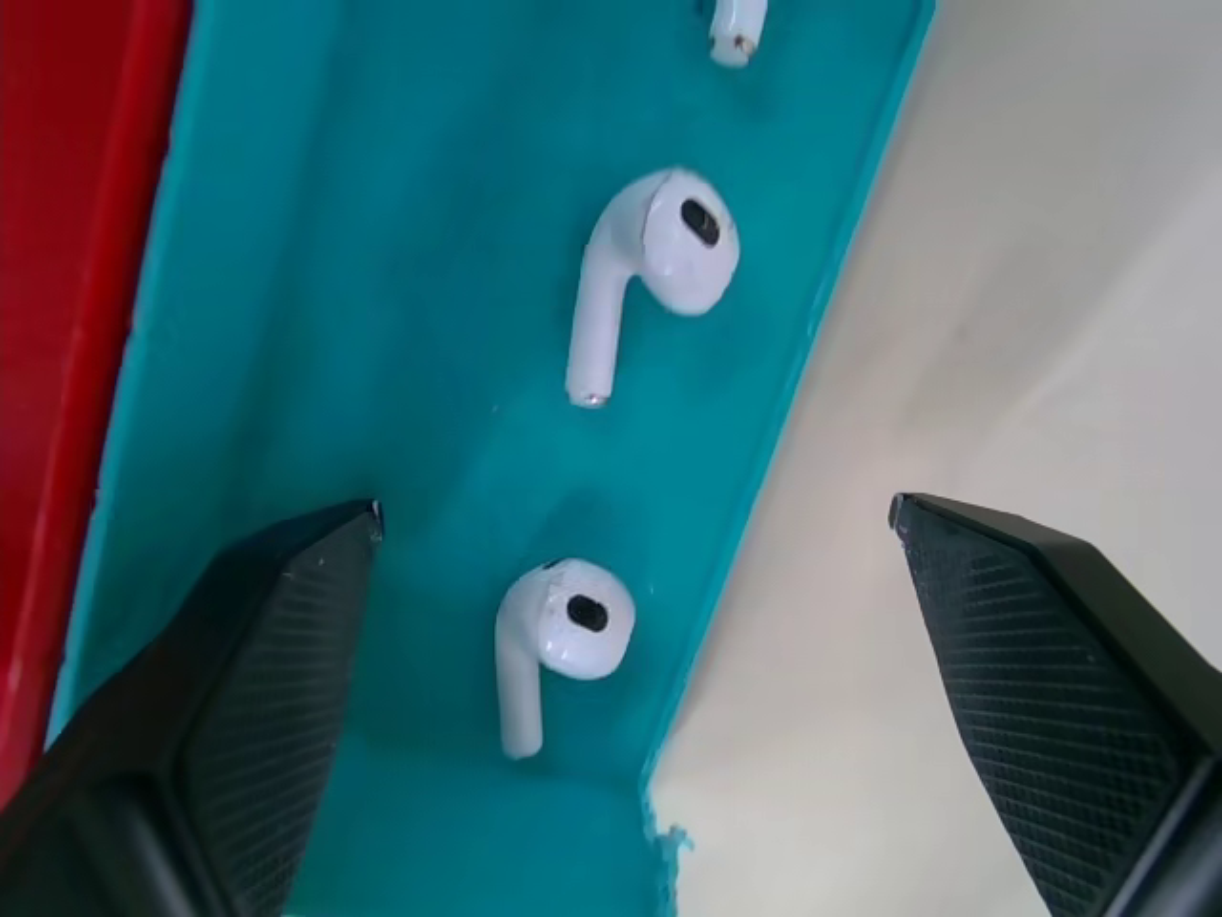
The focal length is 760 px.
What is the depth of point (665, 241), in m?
0.095
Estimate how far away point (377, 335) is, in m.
0.104
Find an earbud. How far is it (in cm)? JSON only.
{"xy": [566, 619], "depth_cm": 11.2}
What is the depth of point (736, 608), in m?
0.132
